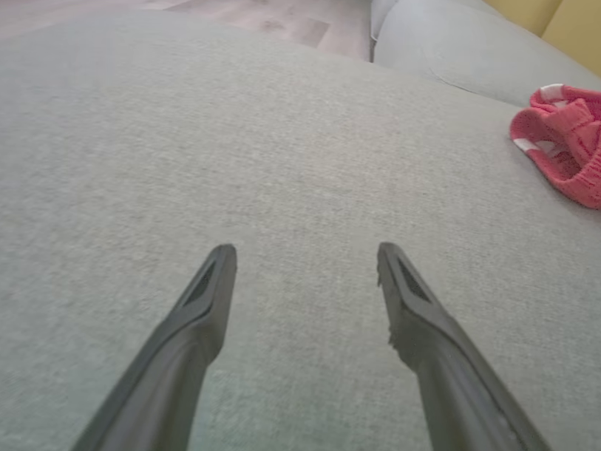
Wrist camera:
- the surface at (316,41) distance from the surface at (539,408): 195.9 cm
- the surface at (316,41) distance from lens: 182.5 cm
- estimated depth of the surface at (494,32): 90.8 cm
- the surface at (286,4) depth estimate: 231.8 cm
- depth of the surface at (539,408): 14.8 cm
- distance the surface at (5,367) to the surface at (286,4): 264.4 cm
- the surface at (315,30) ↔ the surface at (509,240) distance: 207.3 cm
